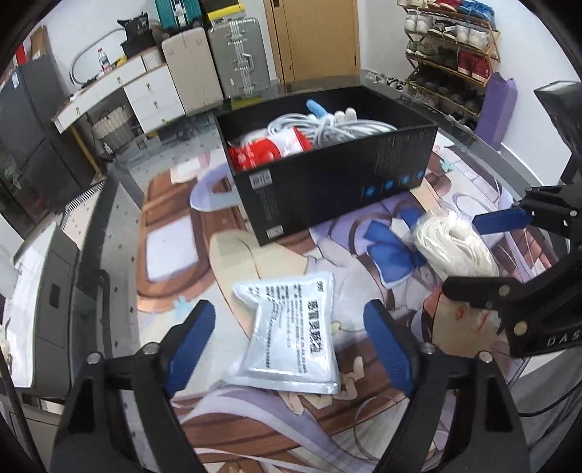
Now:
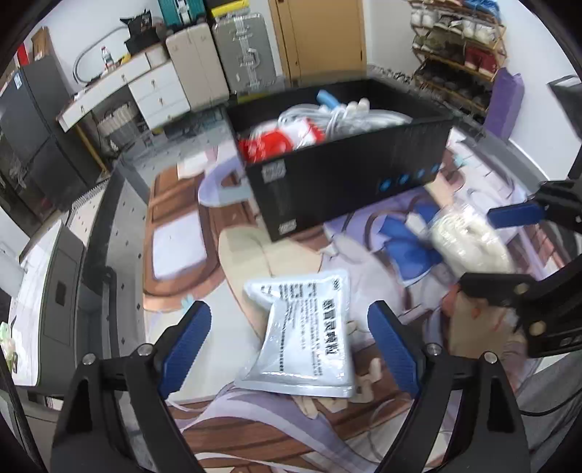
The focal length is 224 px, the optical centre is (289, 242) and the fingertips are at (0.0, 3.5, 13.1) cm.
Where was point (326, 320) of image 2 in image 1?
[311, 320]
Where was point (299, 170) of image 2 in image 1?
[286, 177]
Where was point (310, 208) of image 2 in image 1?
[296, 214]
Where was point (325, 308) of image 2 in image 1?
[310, 309]
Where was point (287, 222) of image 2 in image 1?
[273, 228]
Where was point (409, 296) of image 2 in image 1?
[392, 298]
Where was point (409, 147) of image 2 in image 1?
[393, 154]
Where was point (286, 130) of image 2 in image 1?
[275, 138]
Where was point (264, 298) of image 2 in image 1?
[252, 299]
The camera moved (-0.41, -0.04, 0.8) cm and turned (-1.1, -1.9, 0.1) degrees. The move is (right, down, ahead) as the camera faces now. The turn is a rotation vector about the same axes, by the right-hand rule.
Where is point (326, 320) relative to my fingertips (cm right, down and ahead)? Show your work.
Same point in image 1: (311, 320)
Lens distortion: small
Corrected for the turn = (311, 320) rotated by (1.1, 1.9, -0.1) degrees = (318, 315)
Shift in x = 318 - 326 = -8 px, too small to triangulate
Depth ≈ 12.6 cm
Right of the camera ≈ 2.2 cm
Down from the camera ≈ 4.6 cm
From the fingertips = (right, down, depth) - fingertips = (2.2, 4.6, 12.6) - (0.0, 3.5, 13.1) = (2.2, 1.1, -0.5) cm
Between the fingers? maybe
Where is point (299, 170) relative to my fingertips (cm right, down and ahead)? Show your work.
Same point in image 1: (286, 177)
Lens distortion: small
Corrected for the turn = (286, 177) rotated by (1.1, 1.9, -0.1) degrees = (293, 172)
Shift in x = 293 - 299 = -6 px, too small to triangulate
Depth ≈ 12.8 cm
Right of the camera = (x - centre x) · depth / focal length = (299 - 289) · 12.8 / 224 = 0.6 cm
Down from the camera = (y - centre y) · depth / focal length = (170 - 242) · 12.8 / 224 = -4.1 cm
From the fingertips = (right, down, depth) - fingertips = (0.6, -4.1, 12.8) - (0.0, 3.5, 13.1) = (0.6, -7.6, -0.3) cm
Between the fingers? no
